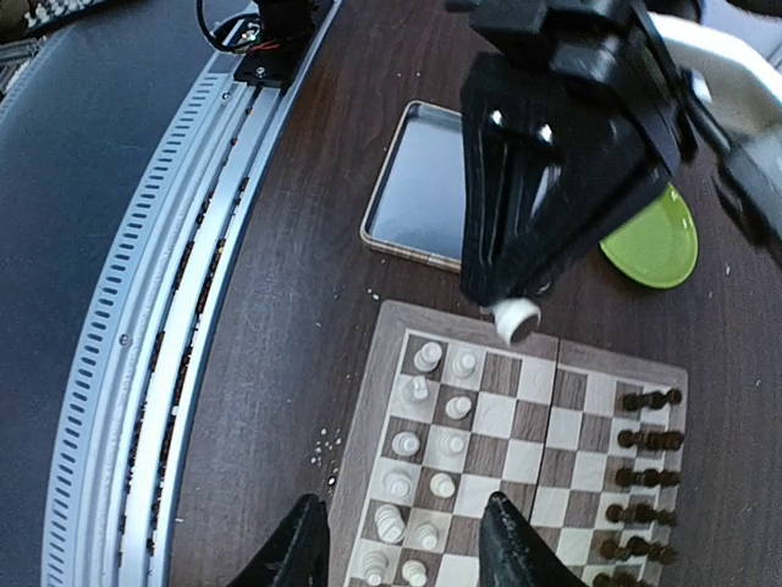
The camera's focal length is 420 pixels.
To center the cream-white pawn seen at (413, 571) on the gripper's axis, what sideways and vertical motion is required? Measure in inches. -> Right by 0.4 inches / down by 7.5 inches.
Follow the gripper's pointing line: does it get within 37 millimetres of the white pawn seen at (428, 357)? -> No.
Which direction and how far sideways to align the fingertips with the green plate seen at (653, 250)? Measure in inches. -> Right by 10.3 inches.
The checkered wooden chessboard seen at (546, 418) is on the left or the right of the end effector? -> Right.
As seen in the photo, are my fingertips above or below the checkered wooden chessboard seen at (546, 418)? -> Below.
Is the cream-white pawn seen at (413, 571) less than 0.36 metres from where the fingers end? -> Yes.
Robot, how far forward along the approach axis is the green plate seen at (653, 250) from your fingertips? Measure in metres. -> ~0.298 metres.
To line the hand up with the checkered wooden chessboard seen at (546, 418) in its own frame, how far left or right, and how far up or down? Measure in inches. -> Right by 4.3 inches / down by 4.6 inches.
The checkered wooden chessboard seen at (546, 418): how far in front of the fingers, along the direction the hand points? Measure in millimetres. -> ~165 millimetres.
